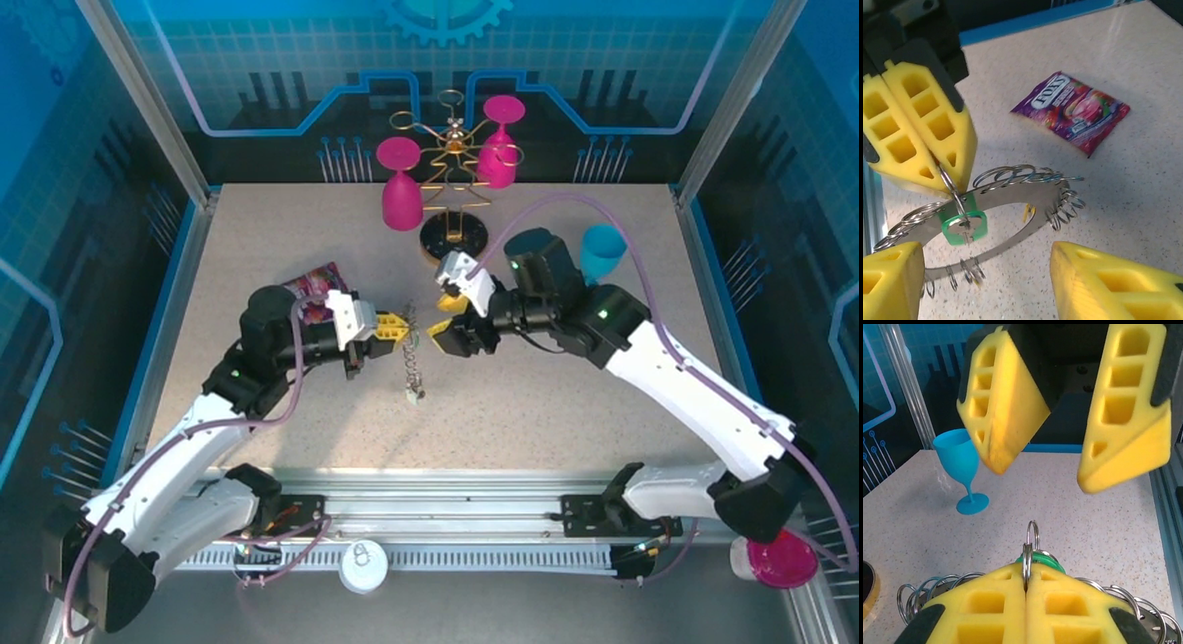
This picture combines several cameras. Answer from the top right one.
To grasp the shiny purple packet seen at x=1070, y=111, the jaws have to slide right.
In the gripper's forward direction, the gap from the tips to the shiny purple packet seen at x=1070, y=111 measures 0.39 meters.
